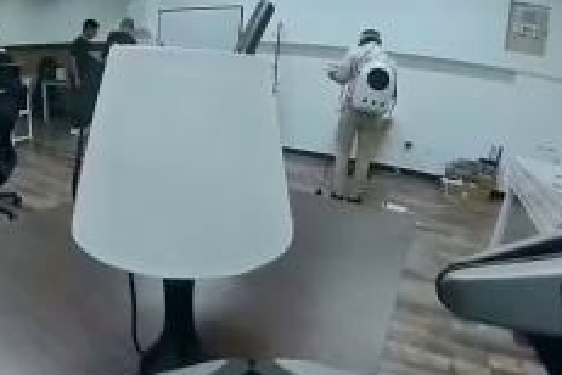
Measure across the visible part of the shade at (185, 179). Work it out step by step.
Actual size ≈ 16.4 cm
Edge pixels: (178, 275), (195, 52)
Size in the image = √((195 - 178)² + (275 - 52)²) = 224 px
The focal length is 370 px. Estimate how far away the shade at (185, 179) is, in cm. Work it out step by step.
Distance from the camera = focal length · actual size / size in the image = 370 · 16.4 / 224 = 27.1 cm
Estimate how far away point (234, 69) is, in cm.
27.2
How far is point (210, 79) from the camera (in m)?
0.264
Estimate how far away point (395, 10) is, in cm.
357.6
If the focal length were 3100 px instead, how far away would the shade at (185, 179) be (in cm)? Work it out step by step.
Distance from the camera = focal length · actual size / size in the image = 3100 · 16.4 / 224 = 227.0 cm
